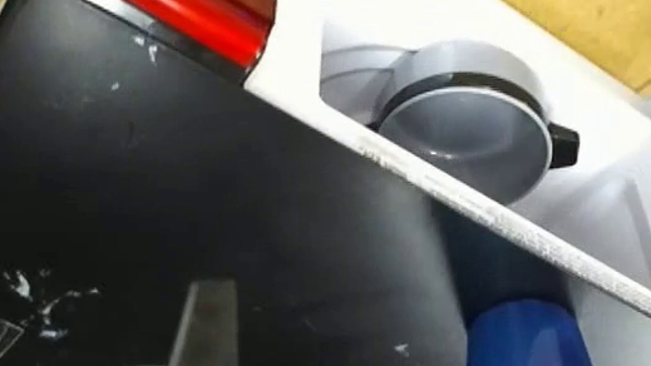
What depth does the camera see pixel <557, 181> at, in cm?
roughly 74.6 cm
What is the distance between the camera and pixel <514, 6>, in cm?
roughly 70.2 cm
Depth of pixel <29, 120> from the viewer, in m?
roughly 0.427 m
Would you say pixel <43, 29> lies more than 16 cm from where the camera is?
yep
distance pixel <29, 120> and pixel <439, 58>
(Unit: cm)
roughly 31.8 cm
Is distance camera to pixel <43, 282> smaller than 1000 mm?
yep
